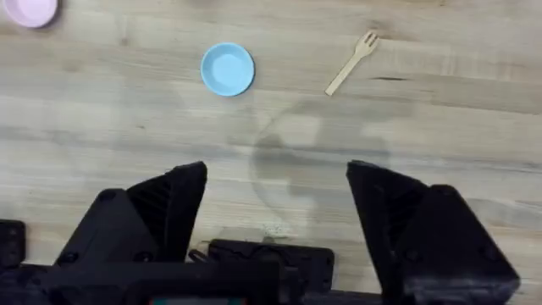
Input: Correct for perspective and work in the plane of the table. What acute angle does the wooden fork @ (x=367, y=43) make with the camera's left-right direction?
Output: 48°
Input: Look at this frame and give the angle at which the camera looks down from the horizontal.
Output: 83°
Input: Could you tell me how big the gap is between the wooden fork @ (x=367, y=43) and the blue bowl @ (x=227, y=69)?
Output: 11.0 centimeters
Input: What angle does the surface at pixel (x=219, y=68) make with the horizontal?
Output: 1°
